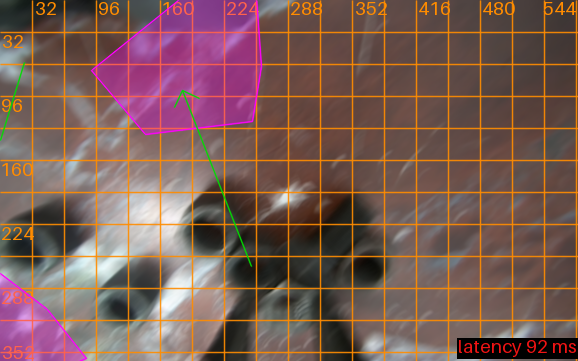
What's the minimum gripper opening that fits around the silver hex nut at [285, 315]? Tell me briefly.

Close to 2.4 cm.

